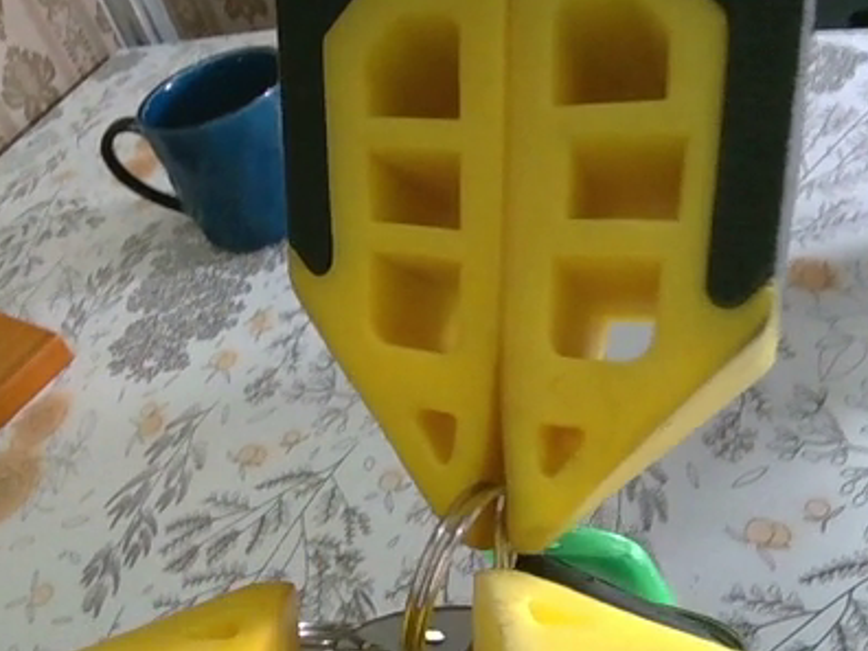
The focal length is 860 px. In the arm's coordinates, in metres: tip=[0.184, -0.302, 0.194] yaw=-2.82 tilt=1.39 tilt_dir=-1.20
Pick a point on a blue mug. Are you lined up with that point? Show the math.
Blue mug: pixel (213, 130)
Going straight down, the gripper lands: below the image
Error right in the image ≈ -0.107 m
Error up in the image ≈ 0.342 m
Image right, in the arm's axes = (cos(yaw), sin(yaw)) = (cos(-2.82), sin(-2.82)) = (-0.949, -0.316)
Image up, in the arm's axes = (-sin(yaw), cos(yaw)) = (0.316, -0.949)
Move = error right × image right + error up × image up = -0.107 × (-0.949, -0.316) + 0.342 × (0.316, -0.949) = (0.210, -0.291) m
Target = tip + move = (0.184, -0.302) + (0.210, -0.291) = (0.394, -0.593) m
Distance to move = √(0.210² + (-0.291)²) = 0.359 m
Lined up (within 0.02 m)? 0.359 ≥ 0.02, so no
